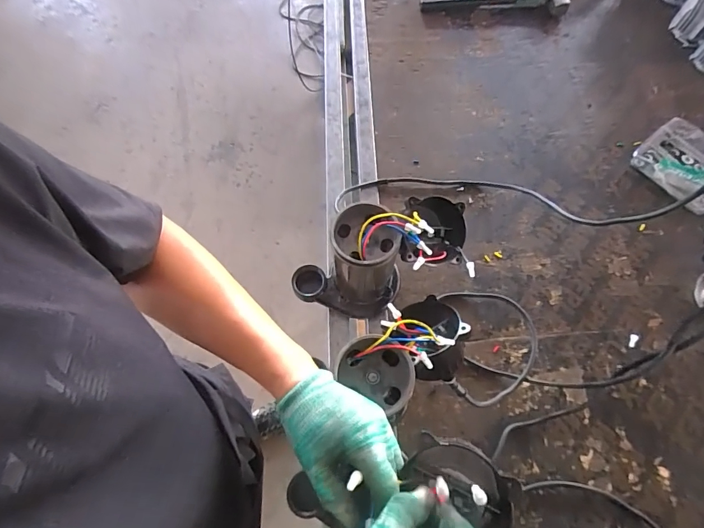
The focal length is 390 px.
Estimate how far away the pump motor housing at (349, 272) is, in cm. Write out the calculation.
Opposite edges: (357, 202), (357, 318)
Actual span ≈ 17.3 cm
Apparent span = 318 - 202 = 116 px
Depth = focal length · actual span / apparent span = 390 · 17.3 / 116 = 58.2 cm
